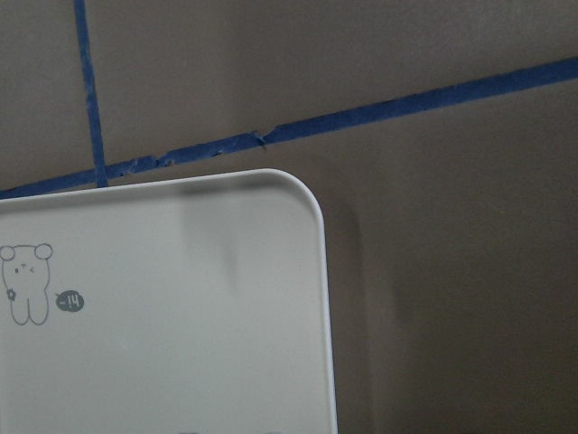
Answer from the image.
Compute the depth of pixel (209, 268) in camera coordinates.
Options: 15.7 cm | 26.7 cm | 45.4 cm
26.7 cm
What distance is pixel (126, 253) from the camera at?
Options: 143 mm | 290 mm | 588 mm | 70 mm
290 mm
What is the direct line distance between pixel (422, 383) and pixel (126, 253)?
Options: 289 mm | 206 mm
206 mm
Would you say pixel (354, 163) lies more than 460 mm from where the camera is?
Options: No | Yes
No
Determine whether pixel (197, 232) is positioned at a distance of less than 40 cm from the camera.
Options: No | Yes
Yes
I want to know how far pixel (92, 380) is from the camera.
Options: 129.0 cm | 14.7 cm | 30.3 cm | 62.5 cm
30.3 cm
